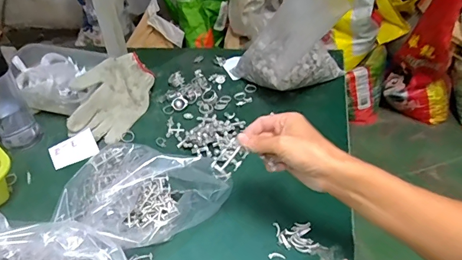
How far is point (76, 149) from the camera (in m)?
0.66
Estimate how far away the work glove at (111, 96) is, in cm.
70.8
